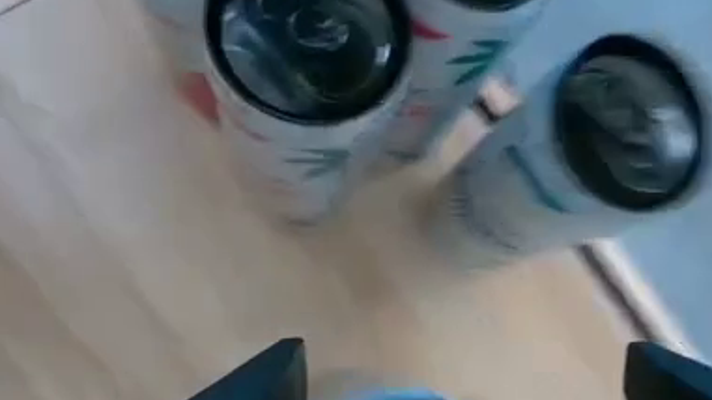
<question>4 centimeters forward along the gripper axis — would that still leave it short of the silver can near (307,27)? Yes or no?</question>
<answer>Yes</answer>
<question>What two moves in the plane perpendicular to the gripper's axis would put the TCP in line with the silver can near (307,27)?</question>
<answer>4.3 centimeters to the left, then 5.7 centimeters up</answer>
